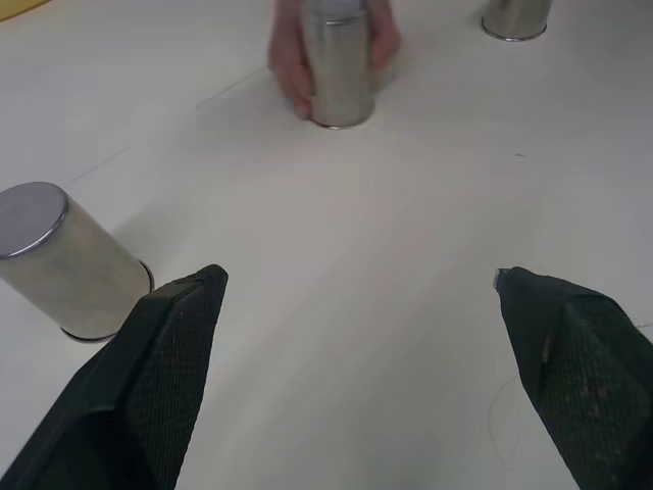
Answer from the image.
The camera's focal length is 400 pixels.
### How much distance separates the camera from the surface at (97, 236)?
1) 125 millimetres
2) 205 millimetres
2)

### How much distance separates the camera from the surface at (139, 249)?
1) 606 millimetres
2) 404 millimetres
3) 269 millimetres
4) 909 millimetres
3)

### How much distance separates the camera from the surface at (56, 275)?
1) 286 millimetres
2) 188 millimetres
2)

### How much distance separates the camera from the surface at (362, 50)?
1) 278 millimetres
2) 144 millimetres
1)

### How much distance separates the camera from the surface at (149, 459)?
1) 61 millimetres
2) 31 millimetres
1)

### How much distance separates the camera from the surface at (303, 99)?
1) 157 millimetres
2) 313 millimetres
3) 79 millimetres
2)

